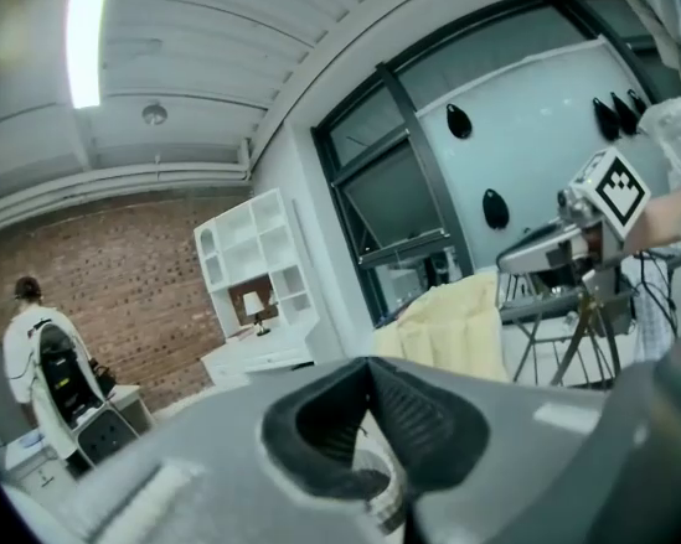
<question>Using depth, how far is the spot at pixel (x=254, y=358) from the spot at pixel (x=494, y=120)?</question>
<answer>About 86.6 inches apart.</answer>
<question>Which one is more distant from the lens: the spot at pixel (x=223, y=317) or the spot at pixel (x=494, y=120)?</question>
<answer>The spot at pixel (x=223, y=317) is farther.</answer>
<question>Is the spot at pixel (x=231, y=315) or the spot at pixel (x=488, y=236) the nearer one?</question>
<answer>The spot at pixel (x=488, y=236) is the nearer one.</answer>
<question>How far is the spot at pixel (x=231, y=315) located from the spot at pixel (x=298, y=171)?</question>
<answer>About 60.1 inches apart.</answer>
